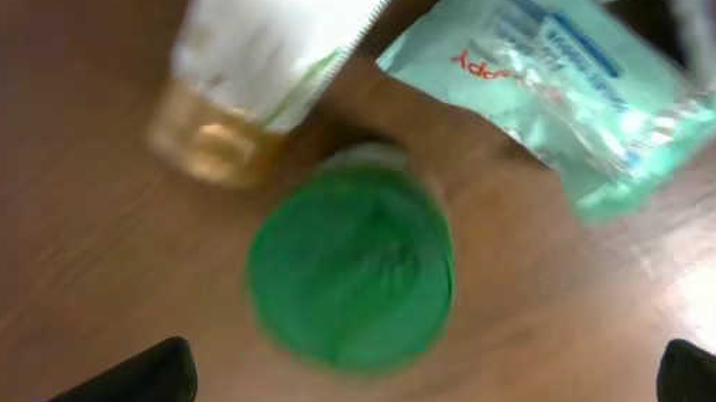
**Question:** Tell me the distance between the camera and the packet seen at (517, 51). (Unit: meters)
**Answer:** approximately 0.164 meters

**Question:** To grasp the green-lidded jar seen at (350, 253), what opening width is needed? (Unit: meters)
**Answer:** approximately 0.065 meters

**Question:** depth of the green-lidded jar seen at (350, 253)
(Unit: meters)
**Answer:** approximately 0.136 meters

